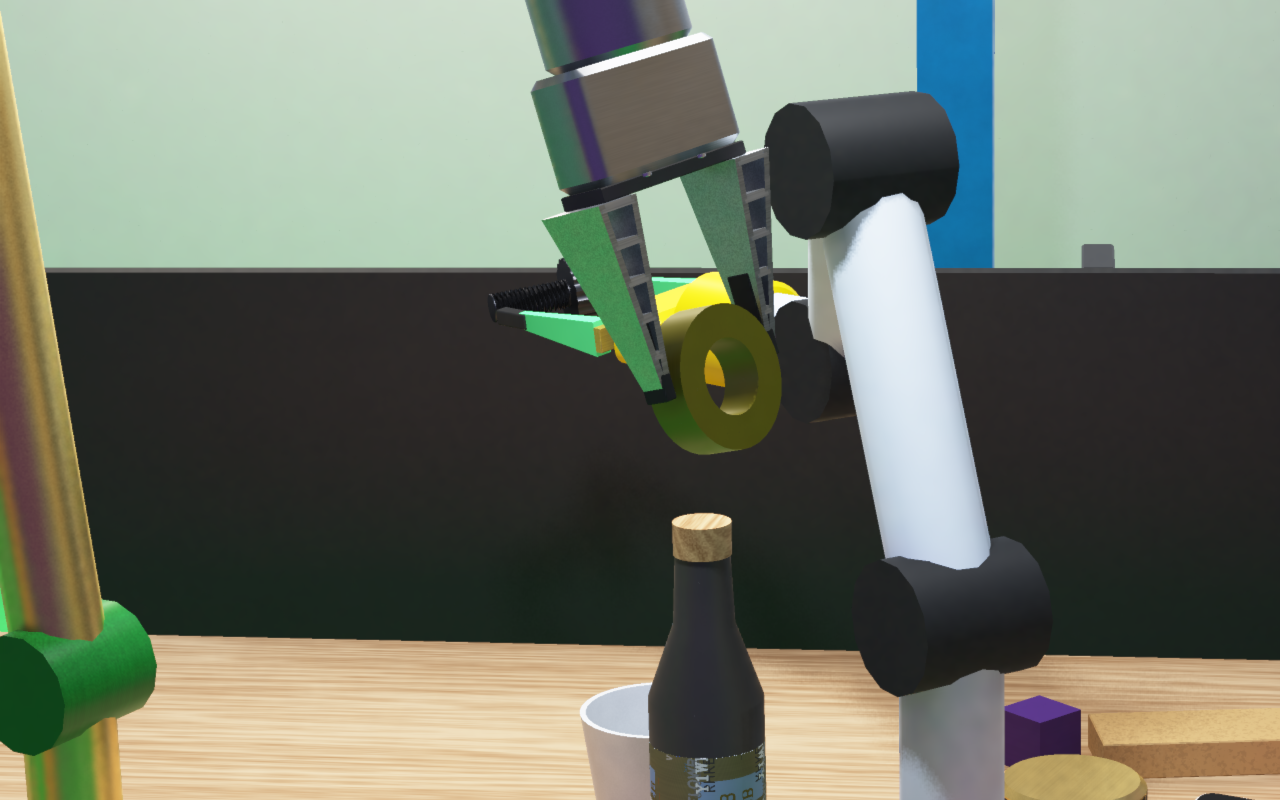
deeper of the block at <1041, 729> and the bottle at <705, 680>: the block
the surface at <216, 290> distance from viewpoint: 6.8 ft
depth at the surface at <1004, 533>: 6.6 ft
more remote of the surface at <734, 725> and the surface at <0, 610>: the surface at <0, 610>
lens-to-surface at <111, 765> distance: 4.5 ft
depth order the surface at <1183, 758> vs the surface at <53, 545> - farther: the surface at <1183, 758>
